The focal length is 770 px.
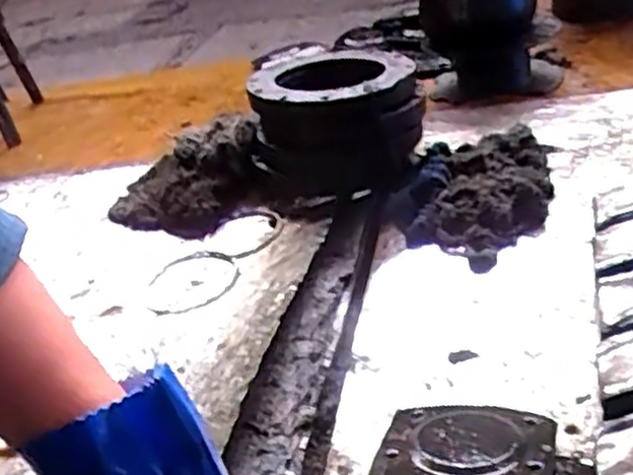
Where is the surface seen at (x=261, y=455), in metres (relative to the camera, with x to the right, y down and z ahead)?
(-0.055, 0.215, 0.762)

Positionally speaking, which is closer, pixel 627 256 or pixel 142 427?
pixel 142 427

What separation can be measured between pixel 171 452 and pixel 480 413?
40.6cm

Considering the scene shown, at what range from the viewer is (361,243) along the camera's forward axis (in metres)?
1.147

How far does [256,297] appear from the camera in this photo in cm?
102.0

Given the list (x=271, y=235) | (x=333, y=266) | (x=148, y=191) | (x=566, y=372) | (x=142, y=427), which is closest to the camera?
(x=142, y=427)

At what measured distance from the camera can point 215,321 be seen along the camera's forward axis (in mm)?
1012

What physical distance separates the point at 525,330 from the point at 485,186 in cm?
31.7

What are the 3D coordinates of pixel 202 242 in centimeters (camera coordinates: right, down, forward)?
(-18.4, 0.7, 124.9)

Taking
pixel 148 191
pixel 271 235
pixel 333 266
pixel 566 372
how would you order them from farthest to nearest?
pixel 148 191
pixel 271 235
pixel 333 266
pixel 566 372

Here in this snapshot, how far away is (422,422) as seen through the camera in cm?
74.8

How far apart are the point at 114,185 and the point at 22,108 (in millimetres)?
1060

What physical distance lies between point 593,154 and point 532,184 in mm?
230

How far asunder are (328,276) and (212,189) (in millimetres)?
359

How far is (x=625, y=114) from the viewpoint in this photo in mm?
1459

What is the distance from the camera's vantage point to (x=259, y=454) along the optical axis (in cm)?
76.4

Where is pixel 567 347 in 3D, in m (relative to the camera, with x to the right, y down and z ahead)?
(0.280, 0.123, 0.850)

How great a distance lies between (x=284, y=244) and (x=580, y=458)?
0.568 m

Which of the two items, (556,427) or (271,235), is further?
(271,235)

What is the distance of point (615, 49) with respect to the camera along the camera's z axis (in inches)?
78.68

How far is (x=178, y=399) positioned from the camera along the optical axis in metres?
0.429

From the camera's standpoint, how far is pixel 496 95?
1.881m
